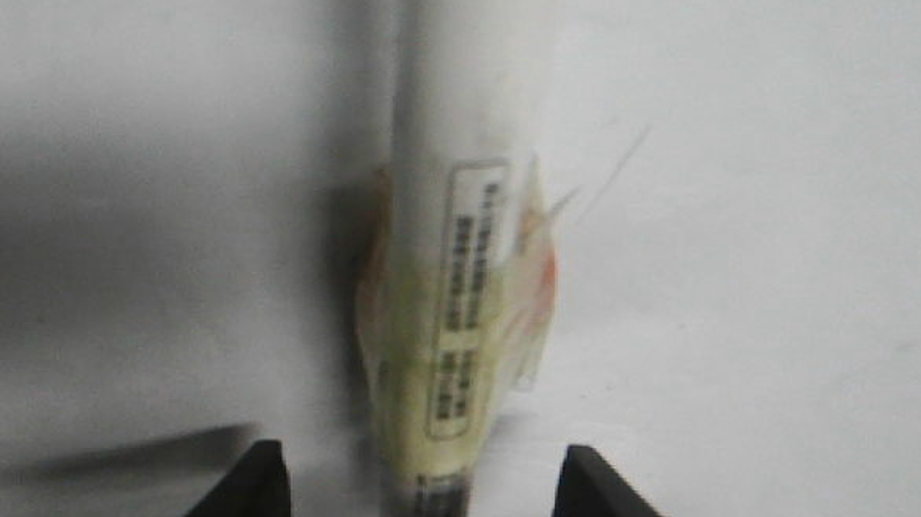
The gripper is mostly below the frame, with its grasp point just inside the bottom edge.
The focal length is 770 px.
how much to move the arm left or right and up or down so it lines up with the pen at (x=456, y=285)
4 mm right; 39 mm up
